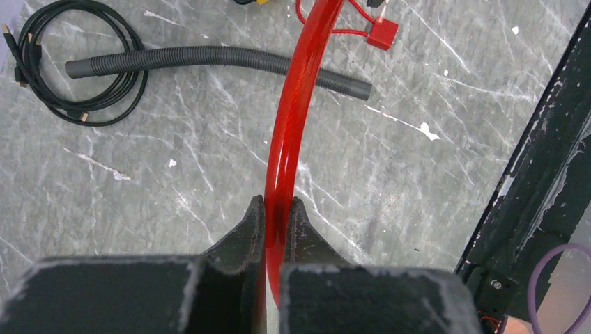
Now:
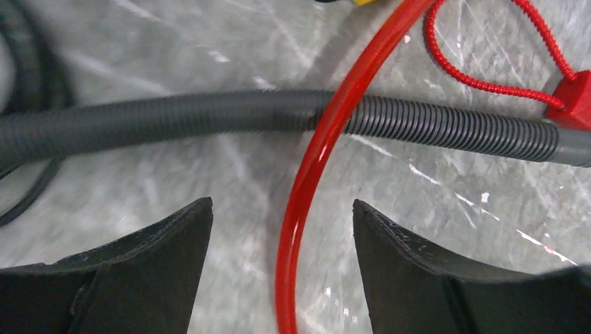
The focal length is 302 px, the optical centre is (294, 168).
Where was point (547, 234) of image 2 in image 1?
[383, 106]
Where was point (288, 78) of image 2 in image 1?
[235, 41]
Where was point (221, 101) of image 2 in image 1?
[204, 51]
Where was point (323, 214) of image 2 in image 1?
[258, 103]
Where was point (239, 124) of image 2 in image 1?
[212, 60]
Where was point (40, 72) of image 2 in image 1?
[136, 51]
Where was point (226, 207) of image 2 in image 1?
[214, 102]
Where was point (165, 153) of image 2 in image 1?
[186, 80]
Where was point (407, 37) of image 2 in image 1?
[288, 14]
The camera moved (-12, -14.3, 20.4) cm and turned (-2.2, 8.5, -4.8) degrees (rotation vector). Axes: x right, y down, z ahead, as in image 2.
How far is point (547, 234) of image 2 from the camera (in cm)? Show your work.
Match in image 1: (383, 106)
Lens distortion: small
Without the rotation = (383, 106) rotated by (2.2, -8.5, 4.8) degrees = (342, 102)
Disparity in x = 342 − 547 = -205 px
Pixels from centre = 342 − 294 = 48 px
Depth = (focal length × move right − pixels from centre × move ahead) / disparity = (302 × (-12) − 48 × 20.4) / (-205) = (-3624 − 979.2) / (-205) = -4603.2 / (-205) = 22.5 cm
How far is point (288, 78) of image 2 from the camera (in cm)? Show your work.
Match in image 1: (235, 41)
Lens distortion: small
Without the rotation = (235, 41) rotated by (2.2, -8.5, 4.8) degrees = (197, 15)
Disparity in x = 197 − 288 = -91 px
Pixels from centre = 197 − 294 = -97 px
Depth = (focal length × move right − pixels from centre × move ahead) / disparity = (302 × (-12) − (-97) × 20.4) / (-91) = (-3624 − (-1978.8)) / (-91) = -1645.2 / (-91) = 18.1 cm
